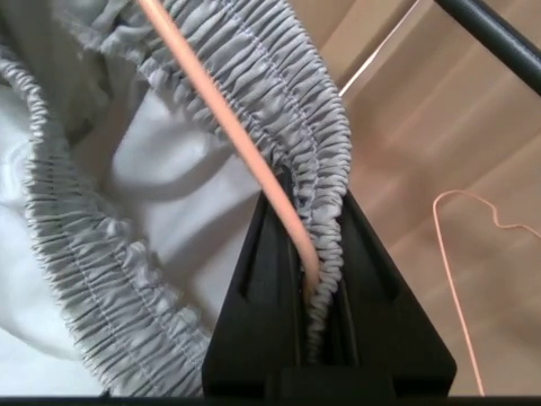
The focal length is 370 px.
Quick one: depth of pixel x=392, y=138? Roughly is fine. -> Looking through the camera, pixel x=392, y=138 is about 52 centimetres away.
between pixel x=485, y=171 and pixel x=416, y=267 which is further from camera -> Comparing pixel x=416, y=267 and pixel x=485, y=171, the more distant object is pixel x=416, y=267.
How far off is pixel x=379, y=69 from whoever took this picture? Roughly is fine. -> Looking through the camera, pixel x=379, y=69 is about 50 centimetres away.
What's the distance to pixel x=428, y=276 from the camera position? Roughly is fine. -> The distance from the camera to pixel x=428, y=276 is 57 centimetres.
